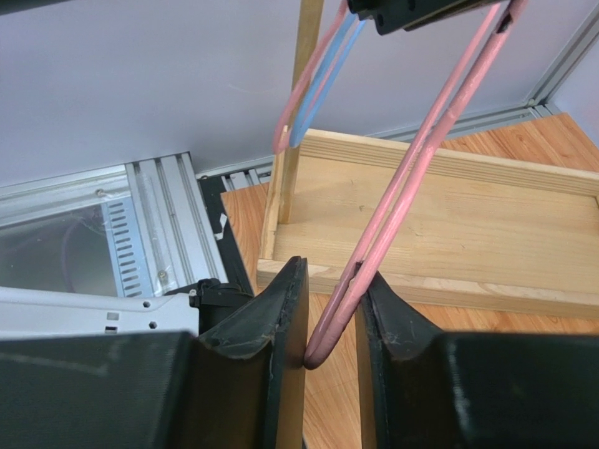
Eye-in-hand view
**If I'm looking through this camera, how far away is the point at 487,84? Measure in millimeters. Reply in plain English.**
The depth of the point at 487,84 is 732 mm.

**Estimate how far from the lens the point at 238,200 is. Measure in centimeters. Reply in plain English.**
The z-distance from the camera to the point at 238,200 is 59.2 cm.

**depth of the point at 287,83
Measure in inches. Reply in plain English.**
The range from the camera to the point at 287,83 is 22.6 in.

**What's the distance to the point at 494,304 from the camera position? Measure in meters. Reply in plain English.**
The point at 494,304 appears at a camera distance of 0.525 m.

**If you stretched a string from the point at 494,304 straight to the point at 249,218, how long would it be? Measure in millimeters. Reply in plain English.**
In the real scene, the point at 494,304 and the point at 249,218 are separated by 358 mm, point to point.

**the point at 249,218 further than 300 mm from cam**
yes

